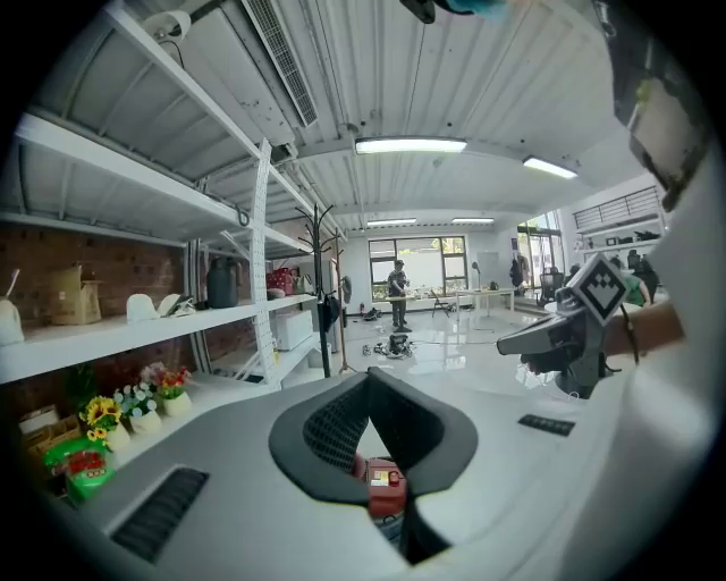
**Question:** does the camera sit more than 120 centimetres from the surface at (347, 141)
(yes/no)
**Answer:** Yes

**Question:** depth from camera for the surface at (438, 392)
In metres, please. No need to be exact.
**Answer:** Around 1.40 metres.

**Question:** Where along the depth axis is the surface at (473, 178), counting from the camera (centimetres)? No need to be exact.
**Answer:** Depth: 250 centimetres.

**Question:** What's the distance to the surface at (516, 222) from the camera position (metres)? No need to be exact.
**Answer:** The depth is 4.35 metres.

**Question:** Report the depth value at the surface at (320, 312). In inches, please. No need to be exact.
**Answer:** 49 inches from the camera.

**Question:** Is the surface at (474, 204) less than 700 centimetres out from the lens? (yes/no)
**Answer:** Yes

